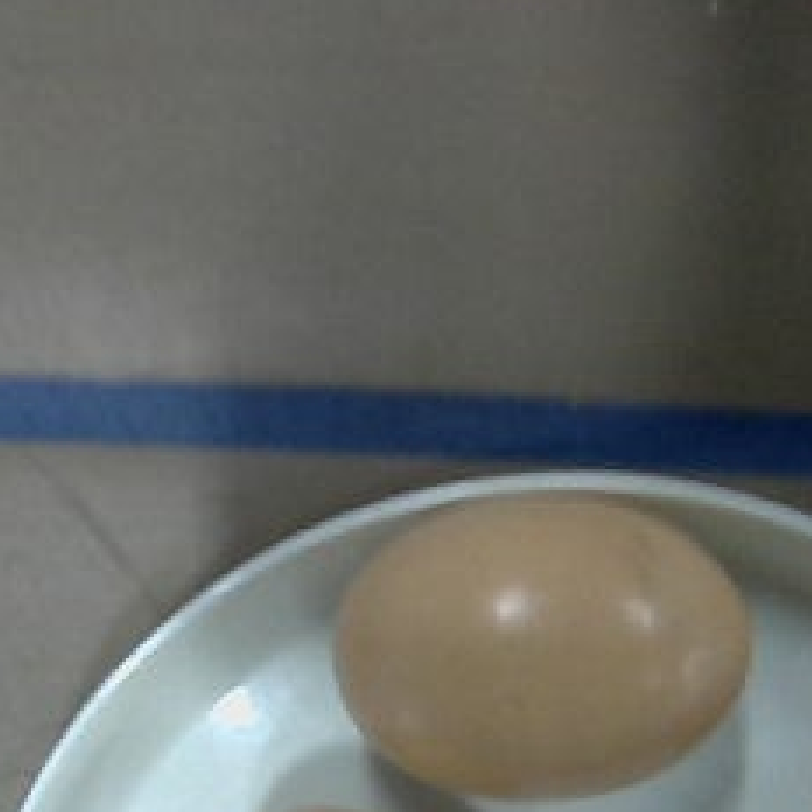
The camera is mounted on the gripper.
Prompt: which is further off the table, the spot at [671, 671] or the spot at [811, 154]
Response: The spot at [671, 671]

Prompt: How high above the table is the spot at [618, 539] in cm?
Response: 2.7 cm

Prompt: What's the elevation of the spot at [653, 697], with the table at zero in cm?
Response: 3.1 cm

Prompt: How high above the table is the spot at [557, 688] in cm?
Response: 3.3 cm

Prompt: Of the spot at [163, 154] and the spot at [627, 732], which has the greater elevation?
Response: The spot at [627, 732]

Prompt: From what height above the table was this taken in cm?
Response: 24.7 cm

